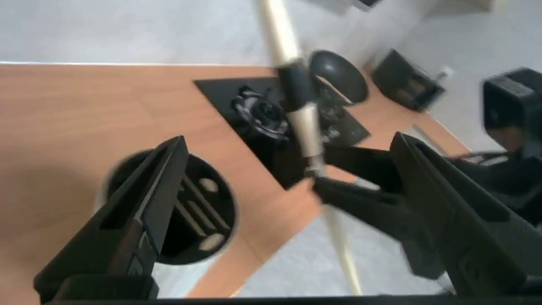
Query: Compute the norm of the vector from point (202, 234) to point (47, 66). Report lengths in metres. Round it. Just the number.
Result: 0.53
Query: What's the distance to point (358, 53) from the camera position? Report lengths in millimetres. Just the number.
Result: 1465
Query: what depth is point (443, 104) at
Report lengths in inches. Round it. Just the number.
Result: 70
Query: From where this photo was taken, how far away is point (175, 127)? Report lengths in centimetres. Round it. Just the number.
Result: 63
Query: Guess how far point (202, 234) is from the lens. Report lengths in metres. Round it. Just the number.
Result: 0.28
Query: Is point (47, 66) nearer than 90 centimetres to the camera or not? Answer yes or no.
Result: yes
